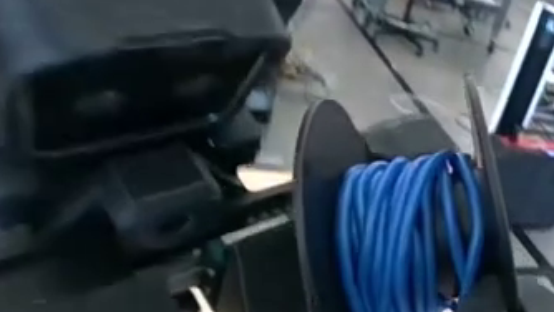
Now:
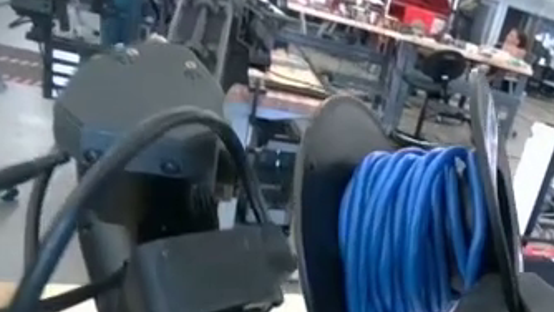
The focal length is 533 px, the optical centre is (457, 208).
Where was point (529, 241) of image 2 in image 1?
[524, 133]
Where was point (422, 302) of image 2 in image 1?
moved
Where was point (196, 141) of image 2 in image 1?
moved
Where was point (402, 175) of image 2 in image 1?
moved
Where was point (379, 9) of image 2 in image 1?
out of view
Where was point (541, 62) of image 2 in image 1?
out of view
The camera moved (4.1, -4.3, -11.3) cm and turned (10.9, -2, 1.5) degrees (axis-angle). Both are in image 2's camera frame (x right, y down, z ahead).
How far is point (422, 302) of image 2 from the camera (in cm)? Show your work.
Match in image 1: it moved, so can't triangulate
Estimated depth ≈ 12.1 cm
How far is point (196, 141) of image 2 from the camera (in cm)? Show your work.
Match in image 1: it moved, so can't triangulate
Estimated depth ≈ 24.7 cm
